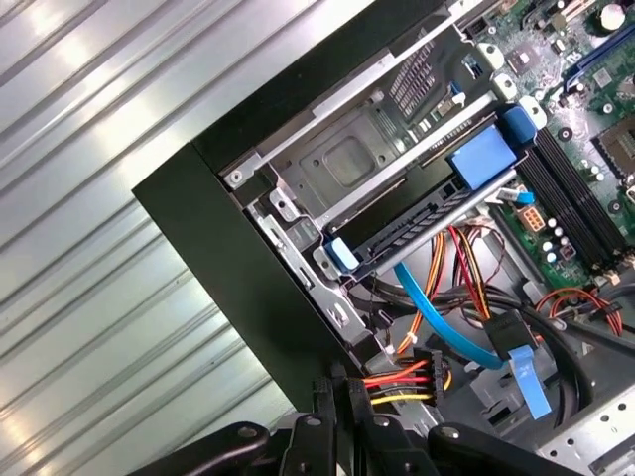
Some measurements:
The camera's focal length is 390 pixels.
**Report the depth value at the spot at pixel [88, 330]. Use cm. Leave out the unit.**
36.1

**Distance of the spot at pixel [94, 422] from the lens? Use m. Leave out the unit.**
0.364

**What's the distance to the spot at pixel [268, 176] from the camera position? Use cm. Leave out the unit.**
18.0

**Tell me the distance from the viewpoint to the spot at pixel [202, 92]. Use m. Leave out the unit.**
0.349

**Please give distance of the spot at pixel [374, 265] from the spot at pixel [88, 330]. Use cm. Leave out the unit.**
29.7

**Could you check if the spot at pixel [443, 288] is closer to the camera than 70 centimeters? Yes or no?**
yes

